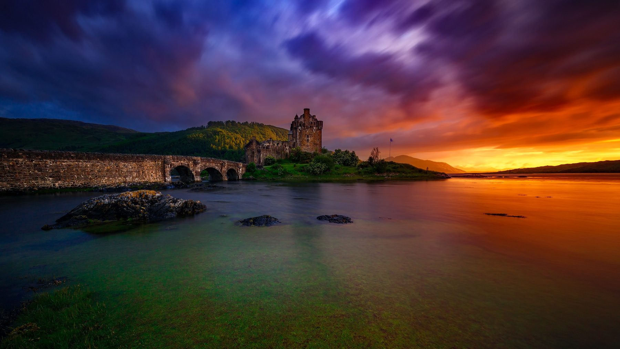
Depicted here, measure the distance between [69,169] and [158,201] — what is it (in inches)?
813

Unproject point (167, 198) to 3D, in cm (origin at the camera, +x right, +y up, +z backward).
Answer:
(-850, -144, -1319)

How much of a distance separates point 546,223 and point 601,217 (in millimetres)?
4806

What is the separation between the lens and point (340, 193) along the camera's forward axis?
90.1ft

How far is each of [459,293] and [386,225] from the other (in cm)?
666

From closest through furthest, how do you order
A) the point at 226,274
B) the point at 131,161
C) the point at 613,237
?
the point at 226,274
the point at 613,237
the point at 131,161

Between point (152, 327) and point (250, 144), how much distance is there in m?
75.1

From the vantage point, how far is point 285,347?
325 cm

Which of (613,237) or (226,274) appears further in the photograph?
(613,237)

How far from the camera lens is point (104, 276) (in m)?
5.60

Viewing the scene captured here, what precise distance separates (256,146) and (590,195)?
72.2 m

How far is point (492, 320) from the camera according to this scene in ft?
12.7

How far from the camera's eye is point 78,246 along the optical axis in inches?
311

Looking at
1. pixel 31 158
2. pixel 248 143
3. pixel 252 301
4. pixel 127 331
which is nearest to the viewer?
pixel 127 331

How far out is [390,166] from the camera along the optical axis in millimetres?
69188

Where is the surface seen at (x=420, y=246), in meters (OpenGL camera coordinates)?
(4.03, -2.63, -8.12)

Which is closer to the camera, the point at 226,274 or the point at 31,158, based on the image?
the point at 226,274

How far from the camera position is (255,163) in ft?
221

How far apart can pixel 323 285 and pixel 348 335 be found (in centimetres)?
173

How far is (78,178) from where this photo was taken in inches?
964

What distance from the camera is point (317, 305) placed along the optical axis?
4.38m

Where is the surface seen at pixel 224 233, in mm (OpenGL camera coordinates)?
(-3730, -2582, -9648)

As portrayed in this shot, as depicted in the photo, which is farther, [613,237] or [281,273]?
[613,237]
